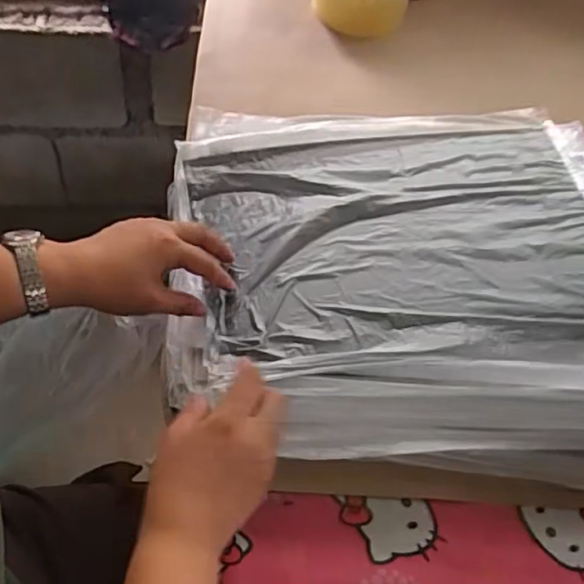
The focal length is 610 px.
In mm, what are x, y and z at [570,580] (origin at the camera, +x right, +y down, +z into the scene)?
(227, 237, 490)

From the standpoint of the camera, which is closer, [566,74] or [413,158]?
[413,158]

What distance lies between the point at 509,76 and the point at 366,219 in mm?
364

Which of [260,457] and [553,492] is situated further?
[553,492]

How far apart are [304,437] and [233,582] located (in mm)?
129

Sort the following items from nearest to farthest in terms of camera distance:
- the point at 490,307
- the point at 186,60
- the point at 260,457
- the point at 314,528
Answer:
1. the point at 260,457
2. the point at 314,528
3. the point at 490,307
4. the point at 186,60

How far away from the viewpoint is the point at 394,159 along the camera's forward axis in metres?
0.65

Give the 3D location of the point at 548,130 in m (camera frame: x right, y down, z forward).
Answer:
(0.257, -0.156, 0.697)

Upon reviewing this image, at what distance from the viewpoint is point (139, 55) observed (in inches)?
46.14

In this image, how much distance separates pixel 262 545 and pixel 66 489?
0.684 feet

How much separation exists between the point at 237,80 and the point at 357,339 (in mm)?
429

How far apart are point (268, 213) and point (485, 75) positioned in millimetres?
403

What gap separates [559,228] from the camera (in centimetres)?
62.0

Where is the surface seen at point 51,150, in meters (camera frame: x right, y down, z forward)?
(-0.511, -0.290, 1.300)

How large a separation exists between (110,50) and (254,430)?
0.98m

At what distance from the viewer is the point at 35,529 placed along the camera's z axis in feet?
1.52

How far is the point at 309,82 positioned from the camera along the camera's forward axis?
808mm

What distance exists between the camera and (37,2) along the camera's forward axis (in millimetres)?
1128

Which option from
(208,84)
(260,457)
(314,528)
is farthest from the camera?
(208,84)

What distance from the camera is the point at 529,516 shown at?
1.702 ft

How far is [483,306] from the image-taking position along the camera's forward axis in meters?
0.55

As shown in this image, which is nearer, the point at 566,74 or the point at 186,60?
the point at 566,74

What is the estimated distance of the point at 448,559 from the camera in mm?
487
